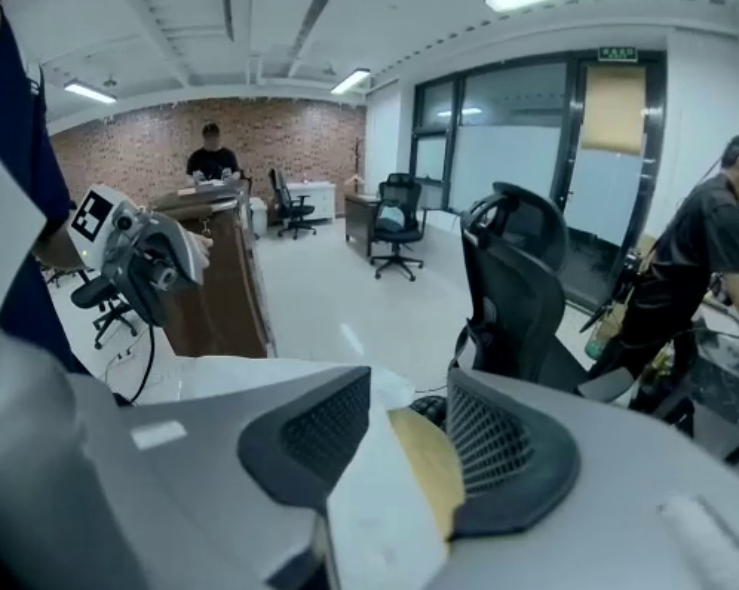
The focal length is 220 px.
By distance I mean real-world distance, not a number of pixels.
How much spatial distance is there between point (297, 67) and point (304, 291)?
3412mm

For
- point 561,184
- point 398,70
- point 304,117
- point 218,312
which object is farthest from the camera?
point 304,117

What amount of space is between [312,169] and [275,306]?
10.846 feet

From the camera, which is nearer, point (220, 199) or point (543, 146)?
point (220, 199)

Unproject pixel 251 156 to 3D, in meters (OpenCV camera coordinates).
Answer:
(-2.297, -2.461, 3.551)

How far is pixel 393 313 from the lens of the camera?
6.468 feet

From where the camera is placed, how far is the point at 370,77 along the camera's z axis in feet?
10.31

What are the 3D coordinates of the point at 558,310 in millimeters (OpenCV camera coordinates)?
(305, 36, 290)

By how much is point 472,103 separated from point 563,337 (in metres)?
3.07

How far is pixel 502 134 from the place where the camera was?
6.344ft

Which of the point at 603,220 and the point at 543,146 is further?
the point at 543,146

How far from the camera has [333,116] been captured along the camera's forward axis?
12.150ft

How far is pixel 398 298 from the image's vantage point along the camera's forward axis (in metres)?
2.17

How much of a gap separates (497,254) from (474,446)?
1.381ft

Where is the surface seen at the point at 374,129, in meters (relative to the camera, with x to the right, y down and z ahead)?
(-0.005, -3.275, 3.766)

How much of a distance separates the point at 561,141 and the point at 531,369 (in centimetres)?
240.3

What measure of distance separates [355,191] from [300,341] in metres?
3.90

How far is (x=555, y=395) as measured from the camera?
0.214 feet

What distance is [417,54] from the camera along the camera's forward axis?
207.3cm

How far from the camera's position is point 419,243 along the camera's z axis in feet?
8.83

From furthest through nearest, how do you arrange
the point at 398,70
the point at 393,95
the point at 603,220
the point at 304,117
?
1. the point at 304,117
2. the point at 393,95
3. the point at 398,70
4. the point at 603,220

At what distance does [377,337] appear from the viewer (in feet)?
5.66

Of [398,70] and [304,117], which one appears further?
[304,117]
